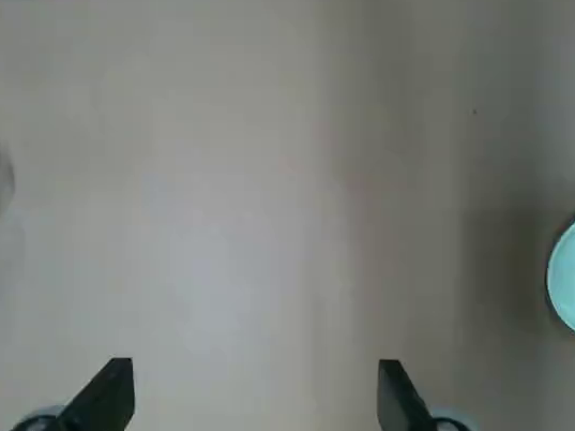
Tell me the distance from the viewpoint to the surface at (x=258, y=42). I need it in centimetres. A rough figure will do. 57 cm
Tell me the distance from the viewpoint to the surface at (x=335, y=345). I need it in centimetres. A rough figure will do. 62 cm
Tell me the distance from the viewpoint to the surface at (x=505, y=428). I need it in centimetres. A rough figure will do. 64 cm
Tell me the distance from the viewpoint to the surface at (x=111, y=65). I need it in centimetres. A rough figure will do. 58 cm
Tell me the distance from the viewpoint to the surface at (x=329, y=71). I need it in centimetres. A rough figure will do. 58 cm
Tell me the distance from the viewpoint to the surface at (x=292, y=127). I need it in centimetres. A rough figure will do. 59 cm
